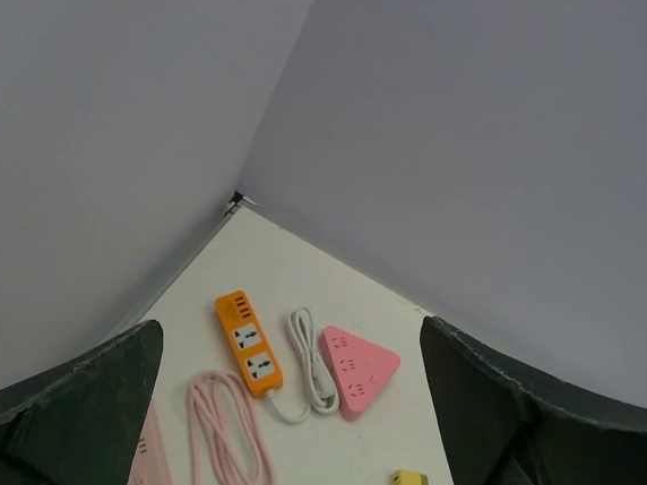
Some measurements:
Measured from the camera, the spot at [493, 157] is 75.4cm away.
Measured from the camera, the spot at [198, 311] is 66.9cm away.
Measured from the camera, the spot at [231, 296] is 66.7cm away.
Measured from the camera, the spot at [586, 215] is 76.1cm away.
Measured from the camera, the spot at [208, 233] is 87.0cm away.
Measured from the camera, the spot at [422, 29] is 68.3cm away.
